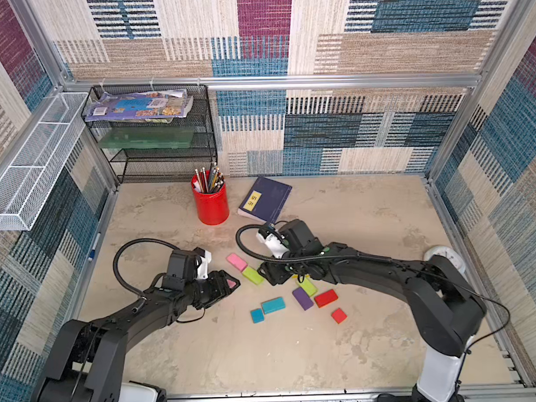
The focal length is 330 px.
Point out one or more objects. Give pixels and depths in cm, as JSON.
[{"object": "small red cube block", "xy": [338, 315], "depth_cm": 90.8}, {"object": "green folder in rack", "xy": [115, 138], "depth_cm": 101.7}, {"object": "black mesh shelf rack", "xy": [142, 140], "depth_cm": 95.3}, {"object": "red long block", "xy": [329, 296], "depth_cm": 93.6}, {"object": "colourful magazine on rack", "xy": [149, 105], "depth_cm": 84.5}, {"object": "purple block", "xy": [299, 293], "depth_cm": 93.9}]
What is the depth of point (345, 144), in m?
1.18
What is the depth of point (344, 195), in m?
1.20
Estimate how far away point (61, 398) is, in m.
0.43
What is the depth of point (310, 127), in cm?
111.8
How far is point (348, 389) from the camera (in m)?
0.81
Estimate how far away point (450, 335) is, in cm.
48.4
